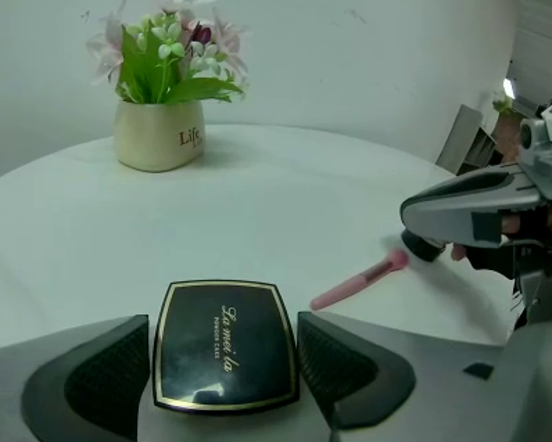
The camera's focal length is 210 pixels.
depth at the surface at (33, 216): 0.112 m
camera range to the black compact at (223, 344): 0.093 m
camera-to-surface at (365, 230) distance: 0.225 m
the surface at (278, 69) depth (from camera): 0.399 m
